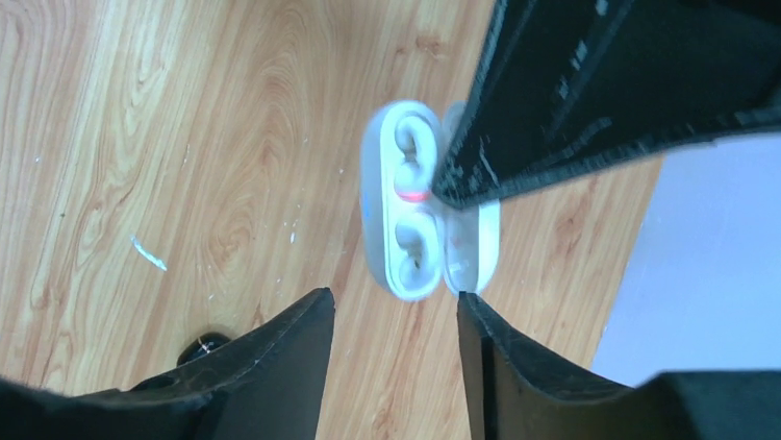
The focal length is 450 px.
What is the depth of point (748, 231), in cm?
54.2
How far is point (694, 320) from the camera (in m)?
0.569
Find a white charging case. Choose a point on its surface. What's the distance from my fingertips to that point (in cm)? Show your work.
Where the fingertips would meet: pixel (395, 302), depth: about 14.9 cm
White charging case: pixel (431, 242), depth: about 14.9 cm
Forward = object depth - fingertip depth = 14.9 - 14.9 = 0.0 cm
Right of the fingertips: about 1.2 cm
Down from the fingertips: about -2.0 cm
Straight-line distance = sqrt(forward^2 + right^2 + down^2) = sqrt(0.0^2 + 1.2^2 + (-2.0)^2) = 2.3 cm
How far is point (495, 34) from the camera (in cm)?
11.0
